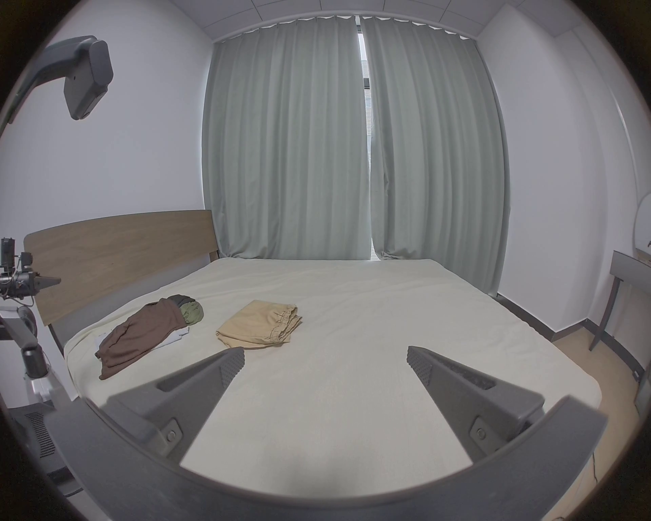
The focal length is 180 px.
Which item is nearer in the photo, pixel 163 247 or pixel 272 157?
pixel 163 247

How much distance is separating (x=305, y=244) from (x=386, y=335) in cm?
110.5

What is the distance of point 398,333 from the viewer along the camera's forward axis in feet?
1.739

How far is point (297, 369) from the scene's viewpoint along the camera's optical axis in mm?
414

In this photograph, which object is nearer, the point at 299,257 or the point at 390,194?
the point at 390,194

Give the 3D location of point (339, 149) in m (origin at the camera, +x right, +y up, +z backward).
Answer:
(0.116, 0.882, -1.246)

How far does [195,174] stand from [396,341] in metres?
1.902

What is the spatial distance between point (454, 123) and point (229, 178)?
2.033 metres

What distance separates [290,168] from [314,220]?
0.472 meters

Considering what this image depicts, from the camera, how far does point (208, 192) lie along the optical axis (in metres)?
1.385

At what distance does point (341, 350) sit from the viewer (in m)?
0.473

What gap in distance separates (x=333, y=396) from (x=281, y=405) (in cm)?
11.6

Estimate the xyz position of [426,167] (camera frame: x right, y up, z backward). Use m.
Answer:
(0.820, 0.754, -1.191)

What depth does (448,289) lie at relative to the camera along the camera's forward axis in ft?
2.726

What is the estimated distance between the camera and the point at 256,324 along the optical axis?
1.801 feet

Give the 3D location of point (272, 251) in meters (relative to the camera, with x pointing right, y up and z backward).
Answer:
(-0.472, 0.091, -1.555)

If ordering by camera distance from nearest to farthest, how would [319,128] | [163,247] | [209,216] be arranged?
1. [163,247]
2. [319,128]
3. [209,216]

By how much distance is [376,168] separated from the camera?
1249 mm

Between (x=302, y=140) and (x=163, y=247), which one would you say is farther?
(x=302, y=140)

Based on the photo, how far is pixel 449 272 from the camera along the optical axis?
110.0 cm

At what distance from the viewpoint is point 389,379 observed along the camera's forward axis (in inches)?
14.31

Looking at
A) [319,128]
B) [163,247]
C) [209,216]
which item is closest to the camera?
[163,247]

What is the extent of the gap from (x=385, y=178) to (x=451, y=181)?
1.958 ft
